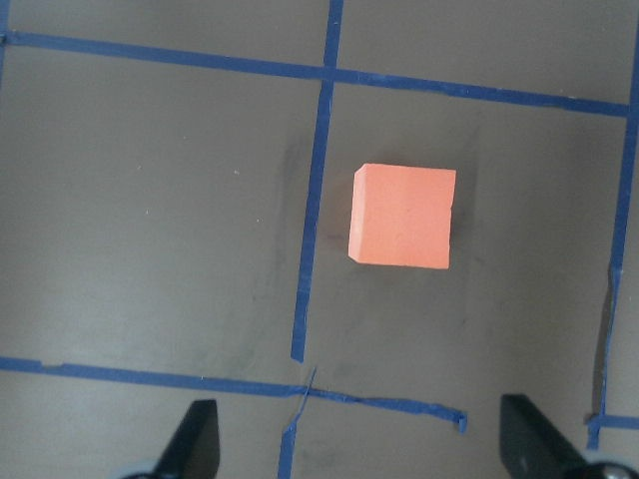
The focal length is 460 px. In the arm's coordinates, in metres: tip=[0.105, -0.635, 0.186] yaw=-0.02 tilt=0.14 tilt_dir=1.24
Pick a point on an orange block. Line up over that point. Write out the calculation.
Orange block: pixel (402, 204)
Where the gripper would land: (329, 325)
Gap right in the picture ≈ 0.044 m
Gap up in the picture ≈ 0.085 m
Picture right, in the arm's axes = (cos(yaw), sin(yaw)) = (cos(-0.02), sin(-0.02)) = (1.000, -0.020)
Picture up, in the arm's axes = (-sin(yaw), cos(yaw)) = (0.020, 1.000)
Move = gap right * picture right + gap up * picture up = 0.044 * (1.000, -0.020) + 0.085 * (0.020, 1.000) = (0.046, 0.084) m
Target = tip + move = (0.105, -0.635) + (0.046, 0.084) = (0.151, -0.551) m
Distance to move = sqrt(0.046^2 + 0.084^2) = 0.096 m
Lined up before moving (within 0.02 m)? 0.096 >= 0.02, so no
